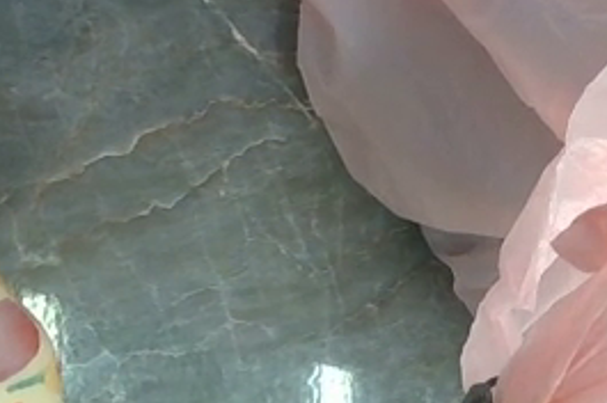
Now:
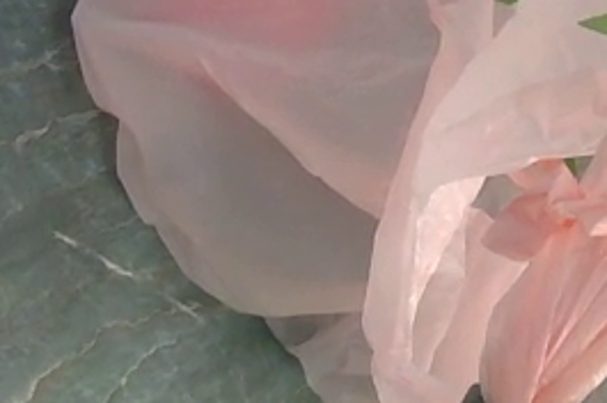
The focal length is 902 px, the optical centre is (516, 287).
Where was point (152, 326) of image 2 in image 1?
[265, 114]
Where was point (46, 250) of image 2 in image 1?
out of view
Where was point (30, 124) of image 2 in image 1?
out of view
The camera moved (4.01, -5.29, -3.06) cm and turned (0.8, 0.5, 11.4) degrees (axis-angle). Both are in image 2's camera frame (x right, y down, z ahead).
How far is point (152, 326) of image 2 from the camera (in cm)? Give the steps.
Match in image 1: (265, 114)
Lens distortion: small
Corrected for the turn = (265, 114) rotated by (-0.8, -0.5, -11.4) degrees = (229, 180)
Shift in y = 180 − 326 = -146 px
Pixels from centre = 180 − 287 = -107 px
Depth = (focal length × move down − pixels from centre × move ahead) ÷ shift = (902 × (-5.29) − (-107) × (-3.06)) ÷ (-146) = (-4771.58 − 327.42) ÷ (-146) = -5099 ÷ (-146) = 34.9 cm
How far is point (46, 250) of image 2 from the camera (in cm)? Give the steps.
Match in image 1: out of view, so can't triangulate
Estimated depth ≈ 32.0 cm
